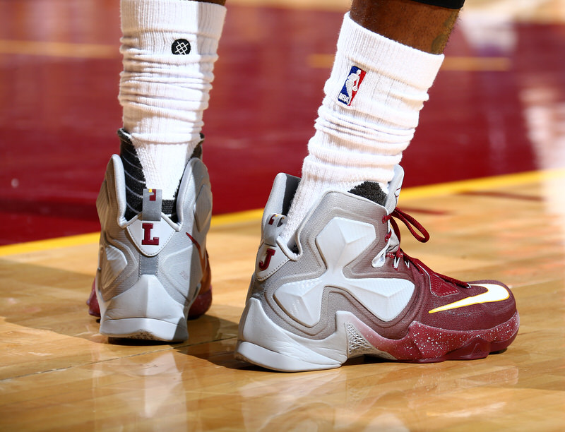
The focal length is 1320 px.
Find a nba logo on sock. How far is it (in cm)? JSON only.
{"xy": [351, 85], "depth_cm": 148.6}
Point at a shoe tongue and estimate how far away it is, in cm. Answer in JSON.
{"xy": [394, 189], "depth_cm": 154.6}
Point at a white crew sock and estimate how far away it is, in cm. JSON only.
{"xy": [362, 115], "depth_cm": 148.9}
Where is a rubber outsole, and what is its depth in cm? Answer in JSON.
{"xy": [371, 343], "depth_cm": 152.3}
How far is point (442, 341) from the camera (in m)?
1.55
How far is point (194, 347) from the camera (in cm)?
160.0
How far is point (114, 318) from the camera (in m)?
1.60
